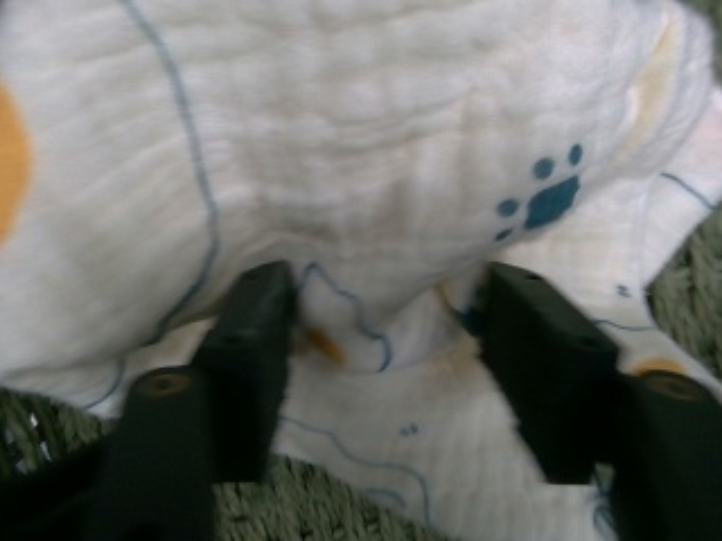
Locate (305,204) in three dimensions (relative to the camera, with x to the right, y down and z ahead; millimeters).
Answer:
(-13, -15, 111)

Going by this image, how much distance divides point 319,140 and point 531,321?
2.50 inches

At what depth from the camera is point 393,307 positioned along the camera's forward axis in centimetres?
10.8

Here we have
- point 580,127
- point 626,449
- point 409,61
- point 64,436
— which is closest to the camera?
point 626,449

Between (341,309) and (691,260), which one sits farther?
(691,260)

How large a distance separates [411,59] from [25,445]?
145mm

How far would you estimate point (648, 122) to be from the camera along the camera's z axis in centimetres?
10.0

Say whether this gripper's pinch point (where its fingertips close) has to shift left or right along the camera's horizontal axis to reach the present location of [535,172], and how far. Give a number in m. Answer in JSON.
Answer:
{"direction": "right", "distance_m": 0.035}

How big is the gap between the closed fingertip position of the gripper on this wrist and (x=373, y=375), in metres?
0.02

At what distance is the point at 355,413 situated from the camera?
0.12 m

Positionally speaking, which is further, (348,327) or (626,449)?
(348,327)

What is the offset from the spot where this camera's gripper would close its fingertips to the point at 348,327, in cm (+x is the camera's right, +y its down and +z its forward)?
(-0.9, 0.5, -0.6)

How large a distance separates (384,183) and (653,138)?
57 millimetres

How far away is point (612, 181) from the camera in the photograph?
10.9cm

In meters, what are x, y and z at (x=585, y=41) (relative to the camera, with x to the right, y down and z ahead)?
(0.050, -0.051, 0.111)

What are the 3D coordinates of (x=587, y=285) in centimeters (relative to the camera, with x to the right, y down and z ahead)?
(5.2, 0.3, 11.4)

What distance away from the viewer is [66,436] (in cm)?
13.5

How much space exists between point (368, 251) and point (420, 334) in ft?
0.08

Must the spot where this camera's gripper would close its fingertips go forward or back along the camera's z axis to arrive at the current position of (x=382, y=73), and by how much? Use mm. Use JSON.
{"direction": "back", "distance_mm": 21}

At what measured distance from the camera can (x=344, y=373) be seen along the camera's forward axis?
0.386ft

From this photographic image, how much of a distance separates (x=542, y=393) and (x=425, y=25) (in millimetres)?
71

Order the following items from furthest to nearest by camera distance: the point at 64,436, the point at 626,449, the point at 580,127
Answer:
1. the point at 64,436
2. the point at 580,127
3. the point at 626,449

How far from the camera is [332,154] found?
11.5 centimetres

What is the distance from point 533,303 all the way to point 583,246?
3.8cm

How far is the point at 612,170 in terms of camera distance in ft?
0.34

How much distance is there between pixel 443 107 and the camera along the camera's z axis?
0.10 m

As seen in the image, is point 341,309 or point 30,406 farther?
point 30,406
